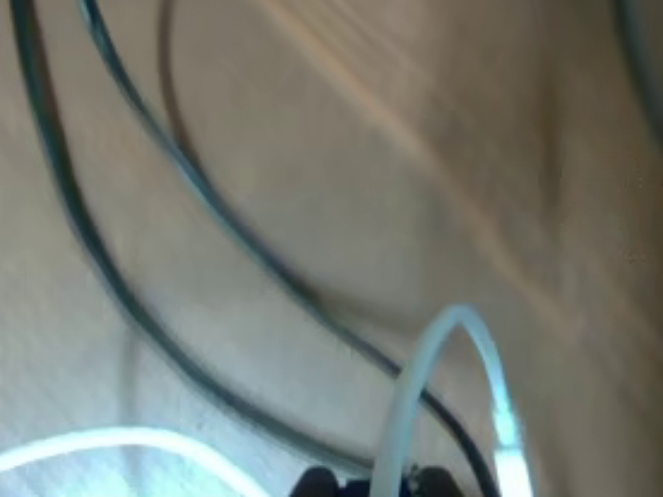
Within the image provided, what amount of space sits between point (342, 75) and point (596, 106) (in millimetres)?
94

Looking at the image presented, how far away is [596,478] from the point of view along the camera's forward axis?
272mm

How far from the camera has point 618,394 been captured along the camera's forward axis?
0.274 m

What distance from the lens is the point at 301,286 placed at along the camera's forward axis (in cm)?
27.7

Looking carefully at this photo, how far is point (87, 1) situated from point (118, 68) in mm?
27

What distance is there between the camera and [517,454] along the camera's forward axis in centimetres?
27.3

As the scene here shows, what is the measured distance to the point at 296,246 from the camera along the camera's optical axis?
278mm

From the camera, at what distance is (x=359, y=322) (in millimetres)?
276

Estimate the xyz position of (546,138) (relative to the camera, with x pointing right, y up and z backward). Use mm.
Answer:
(79, 40, -281)

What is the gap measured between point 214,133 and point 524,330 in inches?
5.15

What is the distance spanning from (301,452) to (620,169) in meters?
0.153

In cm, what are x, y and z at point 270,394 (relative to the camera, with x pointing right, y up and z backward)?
(-2.1, -5.1, -27.4)

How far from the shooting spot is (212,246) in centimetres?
27.7

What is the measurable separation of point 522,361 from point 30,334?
172 mm

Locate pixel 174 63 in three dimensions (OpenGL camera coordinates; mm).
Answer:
(-56, 66, -282)

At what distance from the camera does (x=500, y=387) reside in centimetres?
27.4

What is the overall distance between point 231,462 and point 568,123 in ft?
0.558

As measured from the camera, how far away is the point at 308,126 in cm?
28.1
